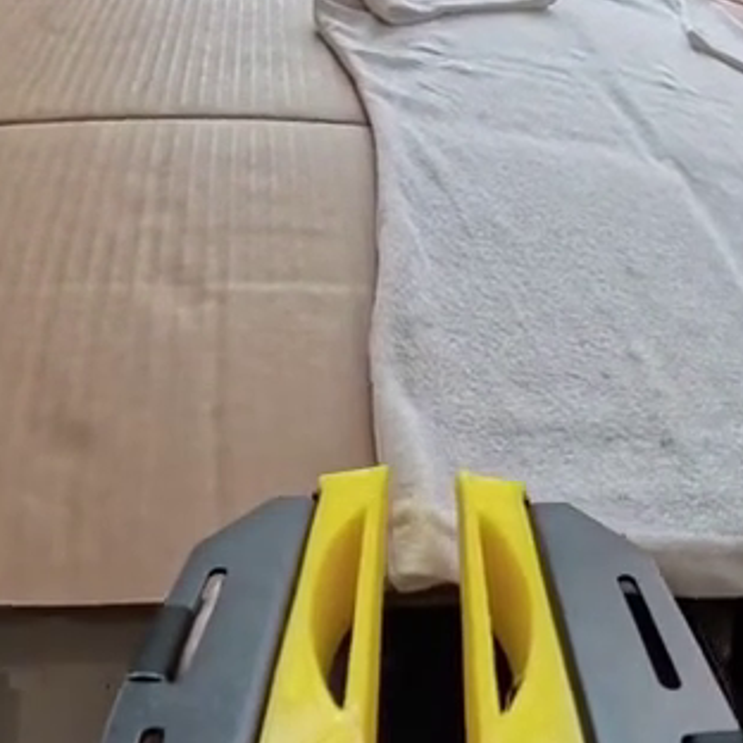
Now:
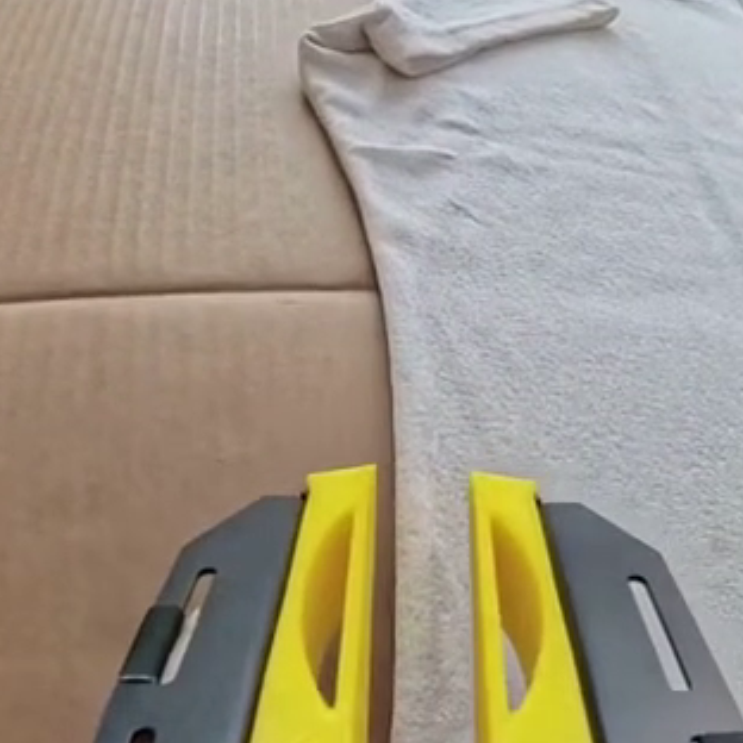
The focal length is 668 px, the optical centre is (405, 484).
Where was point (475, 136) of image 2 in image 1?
[439, 55]
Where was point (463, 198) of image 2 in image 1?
[430, 83]
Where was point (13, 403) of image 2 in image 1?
[106, 162]
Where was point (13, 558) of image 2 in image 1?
[97, 232]
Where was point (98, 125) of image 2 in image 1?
[170, 40]
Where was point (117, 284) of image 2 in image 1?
[184, 111]
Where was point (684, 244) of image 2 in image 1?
[599, 121]
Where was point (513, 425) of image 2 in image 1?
[461, 188]
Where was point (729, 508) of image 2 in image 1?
[637, 256]
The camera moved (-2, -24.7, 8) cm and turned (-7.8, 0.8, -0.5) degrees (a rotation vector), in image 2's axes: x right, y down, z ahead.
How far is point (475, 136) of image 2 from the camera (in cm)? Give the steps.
In image 1: (439, 55)
Lens distortion: too large to triangulate
Estimated depth ≈ 43.6 cm
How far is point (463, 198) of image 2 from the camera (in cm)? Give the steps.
In image 1: (430, 83)
Lens distortion: too large to triangulate
Estimated depth ≈ 40.8 cm
